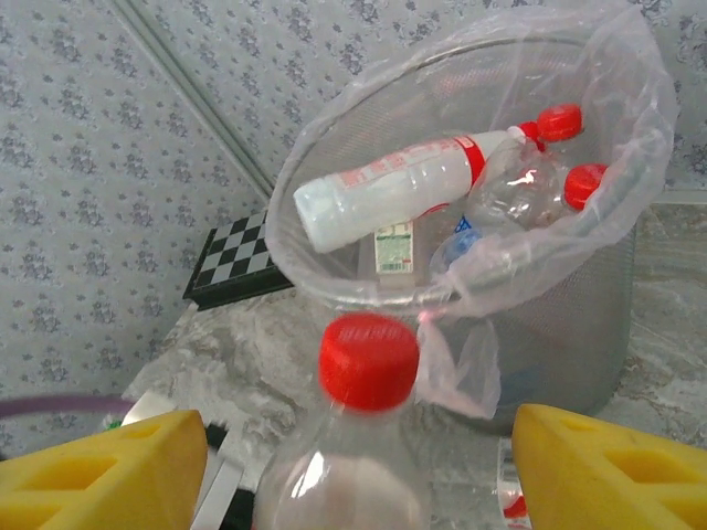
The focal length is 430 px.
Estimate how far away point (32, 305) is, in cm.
67.0
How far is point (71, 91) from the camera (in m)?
0.68
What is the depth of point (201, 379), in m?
0.67
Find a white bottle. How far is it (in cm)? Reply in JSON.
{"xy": [343, 207], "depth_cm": 31.1}
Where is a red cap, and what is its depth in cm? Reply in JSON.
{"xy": [369, 353], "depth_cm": 12.2}
